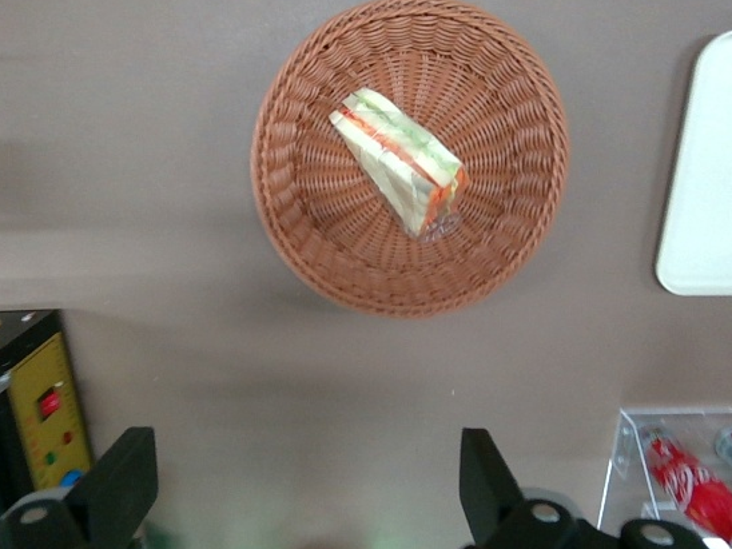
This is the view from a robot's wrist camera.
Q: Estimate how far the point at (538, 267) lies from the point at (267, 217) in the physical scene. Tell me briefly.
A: Straight line: 29.5 centimetres.
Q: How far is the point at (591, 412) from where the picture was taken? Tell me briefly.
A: 62.5 centimetres, roughly.
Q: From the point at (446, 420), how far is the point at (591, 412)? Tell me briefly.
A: ~17.2 centimetres
